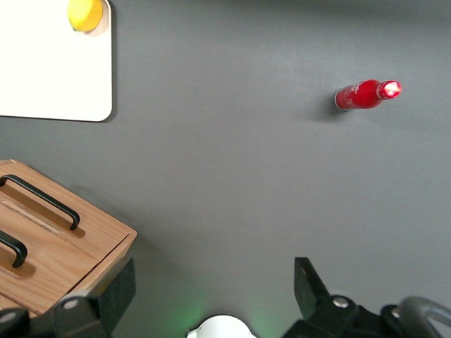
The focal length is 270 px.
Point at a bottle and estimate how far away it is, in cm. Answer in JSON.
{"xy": [367, 94], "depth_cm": 46.3}
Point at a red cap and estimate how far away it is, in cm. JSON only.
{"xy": [389, 89], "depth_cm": 42.3}
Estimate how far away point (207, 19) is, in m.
0.574
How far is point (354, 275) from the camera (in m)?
0.660
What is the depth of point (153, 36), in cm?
58.0
